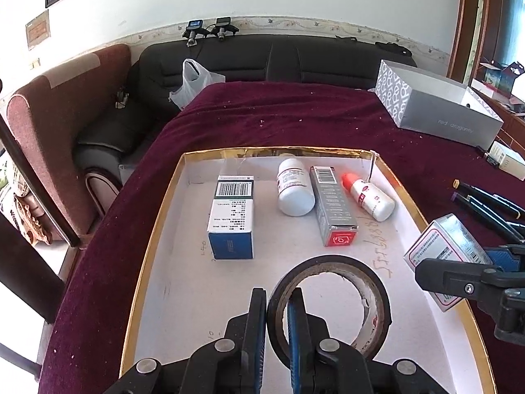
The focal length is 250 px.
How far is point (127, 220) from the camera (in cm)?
23.3
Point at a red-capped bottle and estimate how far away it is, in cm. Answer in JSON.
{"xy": [369, 197], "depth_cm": 24.3}
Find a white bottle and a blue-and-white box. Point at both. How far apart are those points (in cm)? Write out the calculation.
White bottle: at (293, 191), depth ~ 22.9 cm
Blue-and-white box: at (231, 217), depth ~ 19.8 cm
Difference in the image plane ~ 5.8 cm
Depth difference = 22.9 - 19.8 = 3.1 cm
Total distance = sqrt(difference in the image plane**2 + depth difference**2) = sqrt(5.8**2 + 3.1**2) = 6.6 cm
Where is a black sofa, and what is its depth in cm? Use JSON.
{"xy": [272, 61], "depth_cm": 116.0}
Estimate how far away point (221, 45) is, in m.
1.113
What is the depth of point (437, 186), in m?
0.311
